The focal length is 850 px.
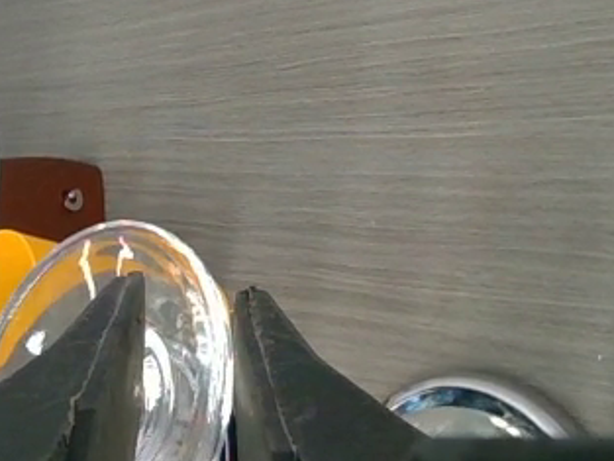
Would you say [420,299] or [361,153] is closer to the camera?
[420,299]

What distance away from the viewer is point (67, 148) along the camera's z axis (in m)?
0.731

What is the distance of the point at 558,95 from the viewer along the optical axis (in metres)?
0.477

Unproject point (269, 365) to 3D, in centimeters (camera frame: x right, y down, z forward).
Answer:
(-0.5, 1.6, 10.2)

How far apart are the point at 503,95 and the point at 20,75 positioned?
49.9 cm

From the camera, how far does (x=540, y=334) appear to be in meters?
0.461

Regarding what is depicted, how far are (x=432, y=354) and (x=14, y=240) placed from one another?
0.250 meters

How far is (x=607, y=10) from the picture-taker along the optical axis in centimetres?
46.9

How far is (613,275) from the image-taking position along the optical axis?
17.52 inches

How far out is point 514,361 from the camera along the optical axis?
0.467 metres

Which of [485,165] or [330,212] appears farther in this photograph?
[330,212]

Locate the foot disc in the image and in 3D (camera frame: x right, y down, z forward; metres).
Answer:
(181, 395), at (-0.023, 0.030, 0.154)

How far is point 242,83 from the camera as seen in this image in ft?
2.035

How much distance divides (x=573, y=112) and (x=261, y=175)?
214 millimetres

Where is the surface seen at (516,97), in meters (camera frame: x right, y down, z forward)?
(0.116, -0.075, 0.491)

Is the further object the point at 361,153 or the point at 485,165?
the point at 361,153

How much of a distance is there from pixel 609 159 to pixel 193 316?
0.347 m

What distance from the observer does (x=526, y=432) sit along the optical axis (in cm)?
43.6
